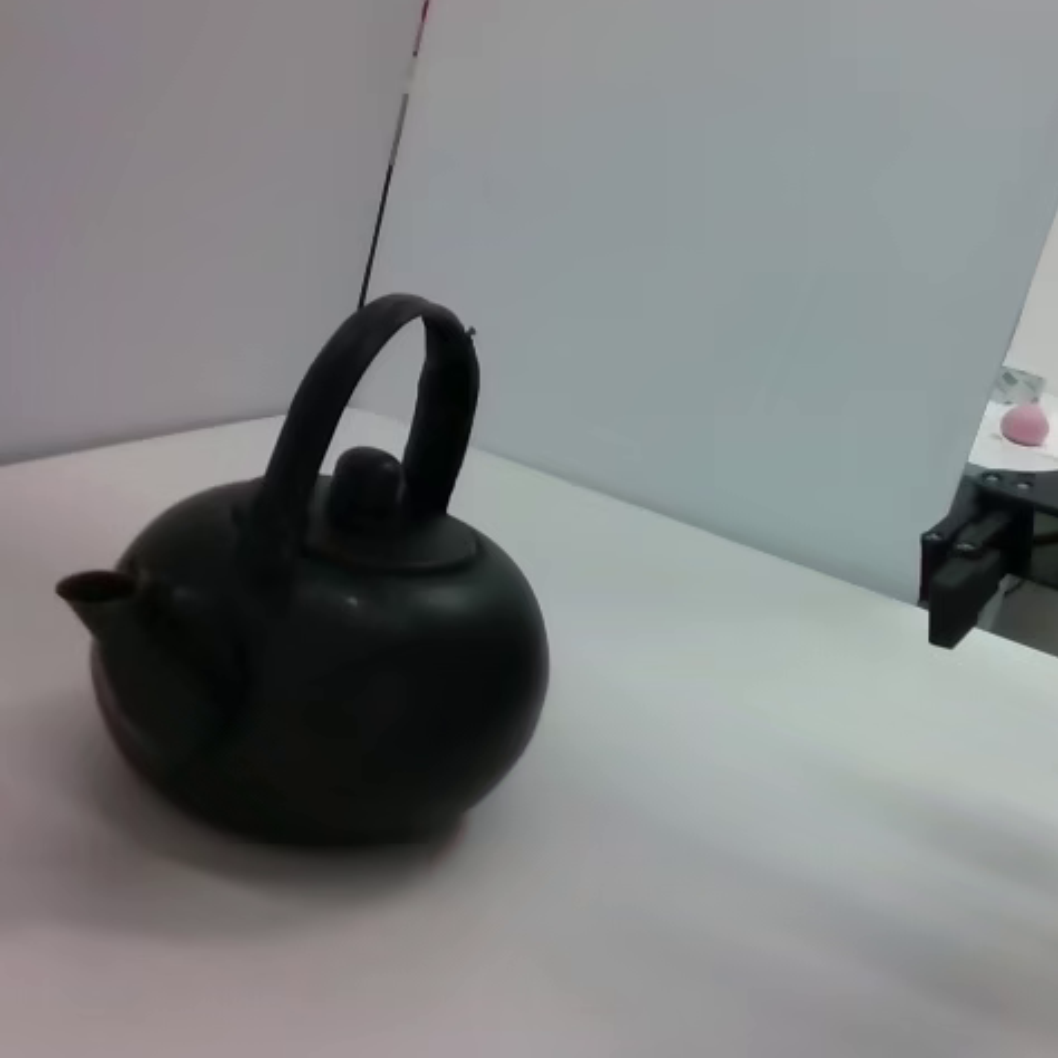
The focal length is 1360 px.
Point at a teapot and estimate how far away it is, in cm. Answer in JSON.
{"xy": [320, 661], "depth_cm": 36.7}
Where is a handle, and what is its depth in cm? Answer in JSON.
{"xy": [449, 389], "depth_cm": 43.6}
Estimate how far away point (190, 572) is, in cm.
37.5
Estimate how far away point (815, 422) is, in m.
0.826
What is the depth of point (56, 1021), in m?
0.308
